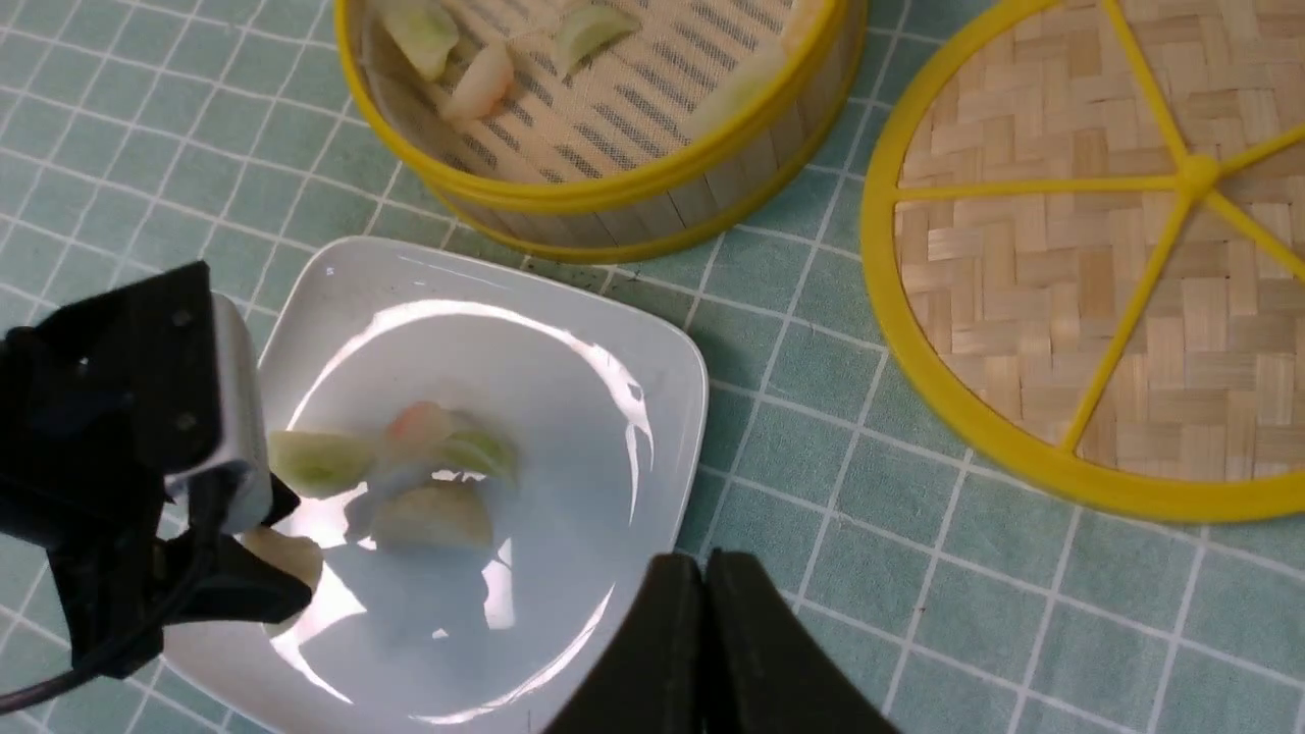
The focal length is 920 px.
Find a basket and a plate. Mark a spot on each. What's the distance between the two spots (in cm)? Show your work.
Basket: pixel (614, 192), depth ≈ 40.4 cm
Plate: pixel (446, 640), depth ≈ 43.7 cm
Offset in the image plane ≈ 22.1 cm
Depth offset = 43.7 − 40.4 = 3.3 cm
Distance = √(offset in the image plane² + depth offset²) = √(22.1² + 3.3²) = 22.3 cm
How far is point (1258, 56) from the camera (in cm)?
39.7
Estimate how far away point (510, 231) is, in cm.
45.9
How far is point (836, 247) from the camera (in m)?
0.443
